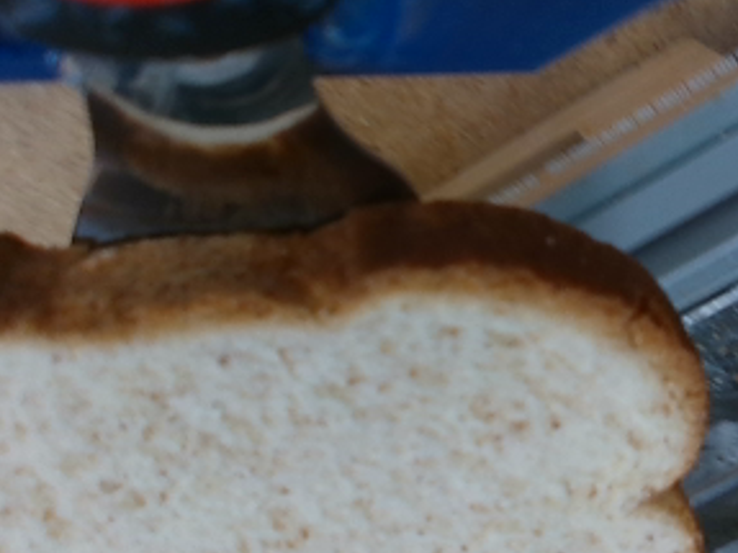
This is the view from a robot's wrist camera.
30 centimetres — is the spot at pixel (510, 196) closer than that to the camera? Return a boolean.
true
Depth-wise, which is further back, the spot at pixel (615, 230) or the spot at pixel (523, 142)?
the spot at pixel (523, 142)
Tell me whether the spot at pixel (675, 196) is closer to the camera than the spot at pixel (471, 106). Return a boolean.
true
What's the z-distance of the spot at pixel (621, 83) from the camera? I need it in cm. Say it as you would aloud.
twenty-three centimetres
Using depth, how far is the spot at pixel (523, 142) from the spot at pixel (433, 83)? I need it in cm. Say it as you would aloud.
three centimetres
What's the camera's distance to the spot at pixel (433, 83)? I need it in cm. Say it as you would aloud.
twenty-three centimetres
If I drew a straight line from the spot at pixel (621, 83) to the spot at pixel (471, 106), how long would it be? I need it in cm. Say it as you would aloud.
five centimetres
